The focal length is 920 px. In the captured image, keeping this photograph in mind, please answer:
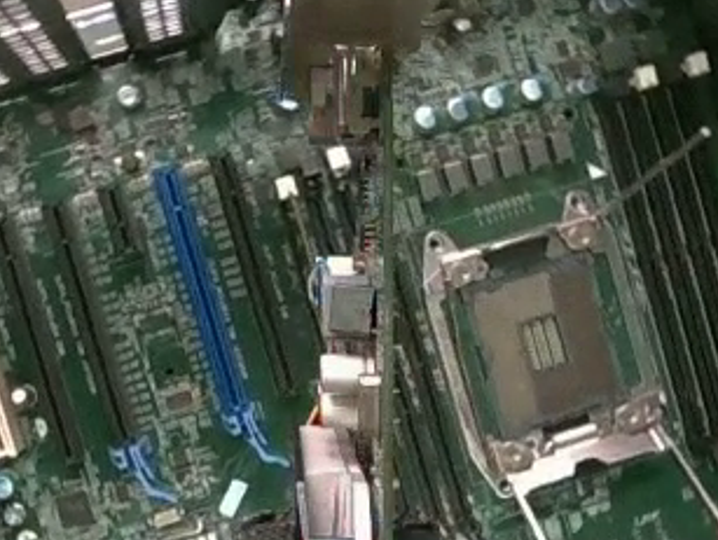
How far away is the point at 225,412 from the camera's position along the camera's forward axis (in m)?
0.324

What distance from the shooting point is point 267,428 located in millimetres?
332

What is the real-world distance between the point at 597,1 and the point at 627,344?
129 millimetres

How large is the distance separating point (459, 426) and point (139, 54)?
17.9 centimetres

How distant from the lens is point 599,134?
13.98 inches

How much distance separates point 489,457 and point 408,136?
0.122 m

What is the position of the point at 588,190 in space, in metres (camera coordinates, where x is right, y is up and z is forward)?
(0.085, 0.030, 0.354)

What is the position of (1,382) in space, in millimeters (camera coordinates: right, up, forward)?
(-126, -40, 314)

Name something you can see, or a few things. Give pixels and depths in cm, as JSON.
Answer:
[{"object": "motherboard", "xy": [127, 178], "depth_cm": 32.7}, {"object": "gpu", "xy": [340, 459], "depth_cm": 14.7}, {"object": "open CPU socket", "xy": [550, 344], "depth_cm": 35.0}]

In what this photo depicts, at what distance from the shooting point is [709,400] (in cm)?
35.6

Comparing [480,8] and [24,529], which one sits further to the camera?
[480,8]

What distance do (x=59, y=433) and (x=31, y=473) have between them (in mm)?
20

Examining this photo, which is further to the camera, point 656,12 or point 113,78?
point 656,12

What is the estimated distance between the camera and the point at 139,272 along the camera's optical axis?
0.327 m

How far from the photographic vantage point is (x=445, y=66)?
34.5cm

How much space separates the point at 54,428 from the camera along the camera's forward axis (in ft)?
1.030

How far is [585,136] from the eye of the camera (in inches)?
13.94
